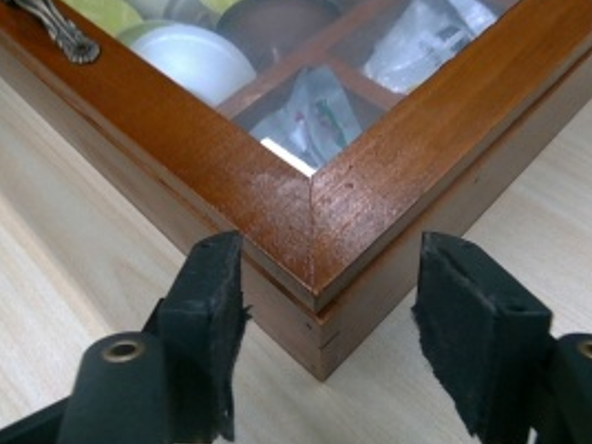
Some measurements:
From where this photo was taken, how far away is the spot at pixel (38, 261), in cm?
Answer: 17.8 cm
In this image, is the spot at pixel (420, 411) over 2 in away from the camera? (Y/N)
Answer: Y
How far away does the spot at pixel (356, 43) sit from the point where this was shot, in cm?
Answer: 15.6 cm
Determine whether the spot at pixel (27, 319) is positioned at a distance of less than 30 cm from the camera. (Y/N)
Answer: Y
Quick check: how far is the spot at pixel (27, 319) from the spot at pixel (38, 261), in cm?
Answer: 2.3 cm
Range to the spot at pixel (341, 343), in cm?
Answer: 13.3 cm
